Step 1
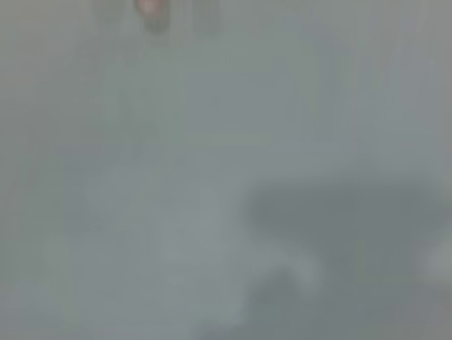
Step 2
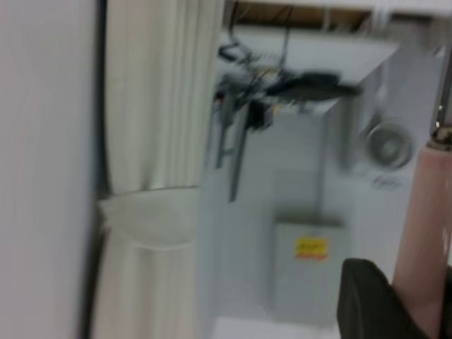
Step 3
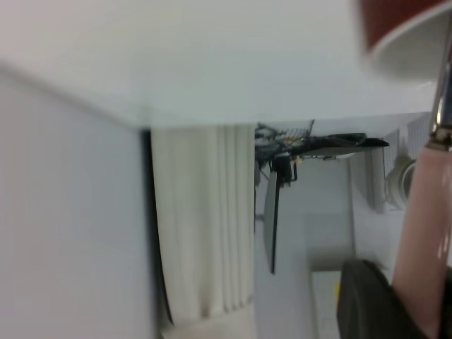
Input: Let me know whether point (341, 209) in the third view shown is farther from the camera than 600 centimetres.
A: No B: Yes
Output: A
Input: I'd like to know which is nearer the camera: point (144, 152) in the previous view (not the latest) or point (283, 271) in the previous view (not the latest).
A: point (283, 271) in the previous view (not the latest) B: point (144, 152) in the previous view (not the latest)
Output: B
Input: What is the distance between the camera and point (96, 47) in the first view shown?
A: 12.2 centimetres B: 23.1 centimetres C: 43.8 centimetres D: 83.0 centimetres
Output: C
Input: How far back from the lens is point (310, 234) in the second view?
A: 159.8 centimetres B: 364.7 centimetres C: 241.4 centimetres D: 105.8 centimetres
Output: C
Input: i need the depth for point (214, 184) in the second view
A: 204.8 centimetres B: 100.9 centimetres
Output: A
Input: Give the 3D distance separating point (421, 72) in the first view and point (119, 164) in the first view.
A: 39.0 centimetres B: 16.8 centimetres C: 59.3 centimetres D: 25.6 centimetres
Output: B
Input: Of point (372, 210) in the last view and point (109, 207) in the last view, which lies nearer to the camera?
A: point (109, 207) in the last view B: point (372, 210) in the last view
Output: A
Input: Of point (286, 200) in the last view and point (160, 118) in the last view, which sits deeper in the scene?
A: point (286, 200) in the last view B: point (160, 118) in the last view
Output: A
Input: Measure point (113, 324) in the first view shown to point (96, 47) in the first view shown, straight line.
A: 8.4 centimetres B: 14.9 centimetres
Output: B
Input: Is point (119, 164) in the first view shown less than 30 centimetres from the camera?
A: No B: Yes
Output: A
